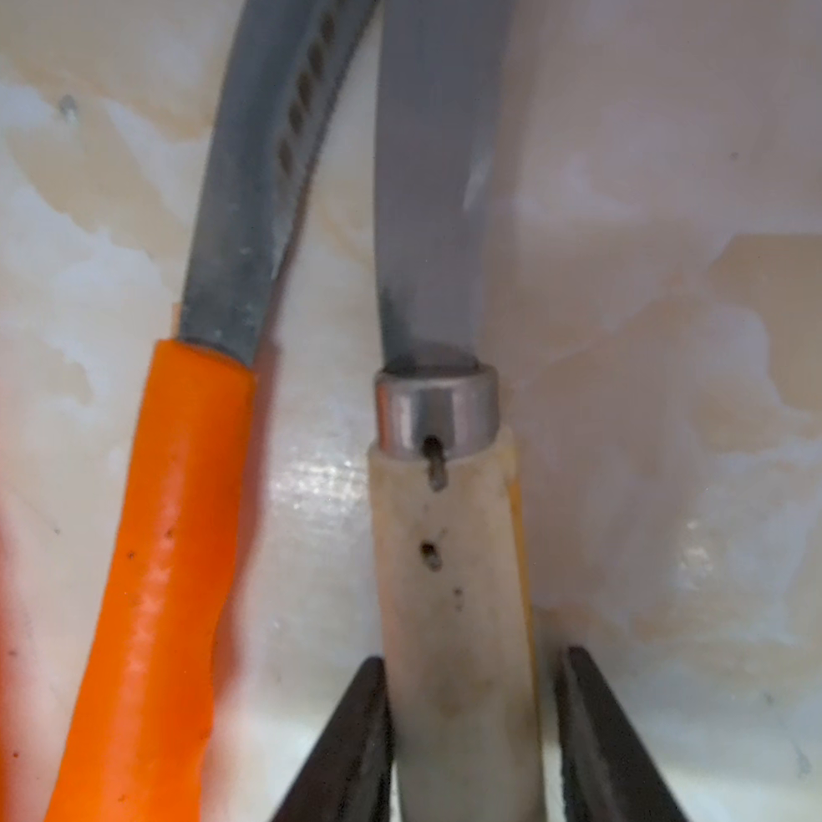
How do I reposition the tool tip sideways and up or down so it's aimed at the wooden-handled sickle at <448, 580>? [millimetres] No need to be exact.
Left by 5 millimeters, then up by 30 millimeters

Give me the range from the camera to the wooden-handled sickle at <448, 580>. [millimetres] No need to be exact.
76 millimeters

